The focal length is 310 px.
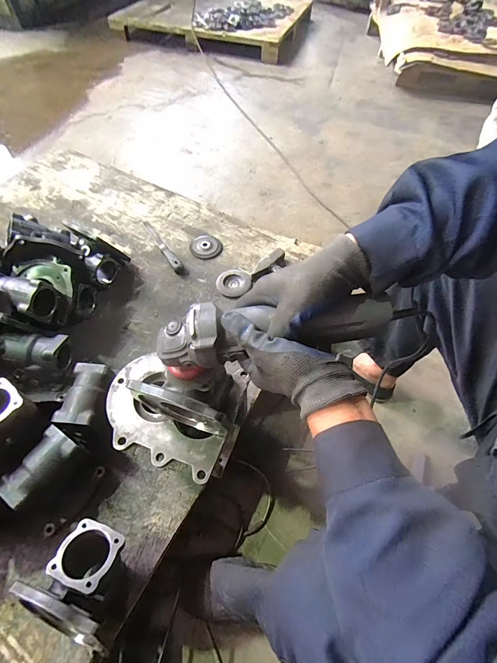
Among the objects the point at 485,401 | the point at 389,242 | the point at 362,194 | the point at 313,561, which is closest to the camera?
the point at 313,561

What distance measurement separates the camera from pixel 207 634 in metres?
0.580

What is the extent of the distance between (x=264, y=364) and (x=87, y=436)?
1.613 ft

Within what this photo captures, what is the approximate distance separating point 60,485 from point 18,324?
1.069 ft

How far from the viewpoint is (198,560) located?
0.625m

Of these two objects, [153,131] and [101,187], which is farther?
[153,131]

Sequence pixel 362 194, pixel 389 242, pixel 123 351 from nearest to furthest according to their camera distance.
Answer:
pixel 389 242 < pixel 123 351 < pixel 362 194

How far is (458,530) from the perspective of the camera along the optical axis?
8.62 inches

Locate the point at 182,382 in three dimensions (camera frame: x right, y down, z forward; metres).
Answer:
(-0.089, 0.070, 0.421)

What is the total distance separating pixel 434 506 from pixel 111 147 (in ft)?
6.491

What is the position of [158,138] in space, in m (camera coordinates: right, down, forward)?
(-0.490, -1.051, 1.731)

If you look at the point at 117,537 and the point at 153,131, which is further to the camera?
the point at 153,131

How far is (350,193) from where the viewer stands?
1349mm

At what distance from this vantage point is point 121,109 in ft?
6.199

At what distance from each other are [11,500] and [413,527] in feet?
1.922

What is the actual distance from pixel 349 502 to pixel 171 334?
0.257 m

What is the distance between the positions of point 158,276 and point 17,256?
0.339 meters

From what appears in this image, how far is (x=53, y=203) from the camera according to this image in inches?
43.36

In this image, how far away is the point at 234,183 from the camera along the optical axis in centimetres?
141.2

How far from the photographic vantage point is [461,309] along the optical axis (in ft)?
1.505

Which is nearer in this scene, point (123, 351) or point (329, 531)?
point (329, 531)

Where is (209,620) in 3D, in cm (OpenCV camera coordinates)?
(-7.6, 55.9, 58.9)

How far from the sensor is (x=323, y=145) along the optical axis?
1.610 meters
